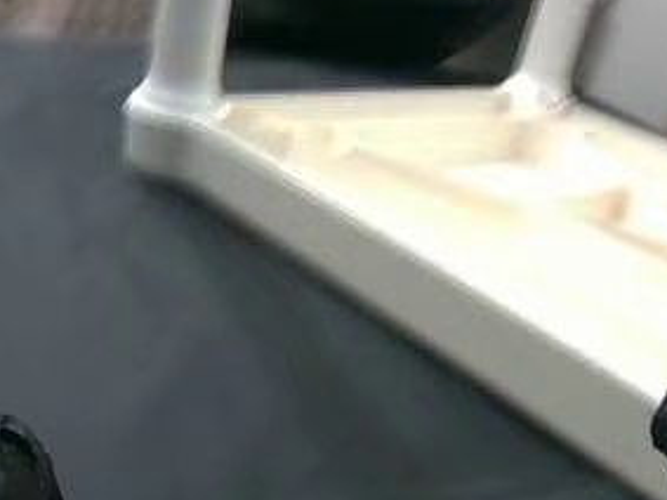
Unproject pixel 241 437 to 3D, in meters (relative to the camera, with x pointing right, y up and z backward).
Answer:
(-0.031, -0.063, -0.321)

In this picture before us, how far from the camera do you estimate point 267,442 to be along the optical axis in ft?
1.06

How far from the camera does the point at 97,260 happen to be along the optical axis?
421 millimetres

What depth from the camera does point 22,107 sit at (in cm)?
58.6

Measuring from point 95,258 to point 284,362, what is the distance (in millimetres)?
106

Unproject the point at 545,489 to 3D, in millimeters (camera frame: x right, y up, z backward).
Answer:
(73, -83, -331)

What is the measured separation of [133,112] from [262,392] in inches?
9.02

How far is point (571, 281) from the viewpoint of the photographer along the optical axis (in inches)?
17.84

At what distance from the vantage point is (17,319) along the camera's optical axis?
0.36 m

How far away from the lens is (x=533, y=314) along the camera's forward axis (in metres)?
0.38

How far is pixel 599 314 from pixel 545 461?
0.08m

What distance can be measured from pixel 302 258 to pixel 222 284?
0.173 feet

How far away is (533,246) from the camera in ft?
1.56

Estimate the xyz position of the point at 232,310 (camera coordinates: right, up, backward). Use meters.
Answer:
(-0.043, -0.026, -0.405)

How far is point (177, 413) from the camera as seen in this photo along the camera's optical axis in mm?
326

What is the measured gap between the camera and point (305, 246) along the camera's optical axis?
46.2 centimetres

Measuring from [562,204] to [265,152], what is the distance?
169mm

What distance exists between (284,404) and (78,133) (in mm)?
282
